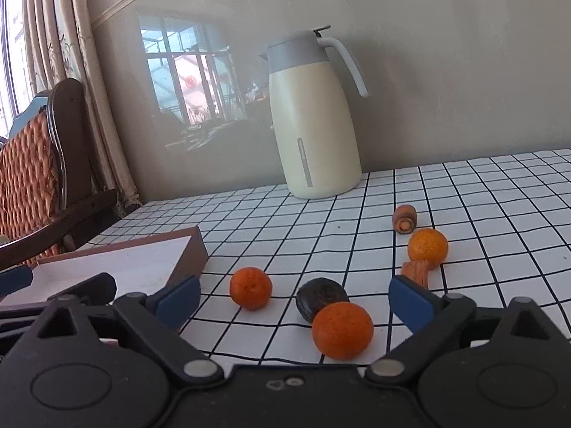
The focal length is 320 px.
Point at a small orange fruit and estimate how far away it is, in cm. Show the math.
Pixel: (250, 285)
Endpoints: (230, 277), (270, 297)
Span in pixels = sqrt((270 - 230)^2 + (297 - 277)^2) = 45 px
Real span: about 4.0 cm
Depth = focal length * real span / span in pixels = 320 * 4.0 / 45 = 28.4 cm
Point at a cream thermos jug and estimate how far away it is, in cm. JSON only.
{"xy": [311, 116], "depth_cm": 47.6}
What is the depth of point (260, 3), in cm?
55.4
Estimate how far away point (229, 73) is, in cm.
62.9
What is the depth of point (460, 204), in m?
0.379
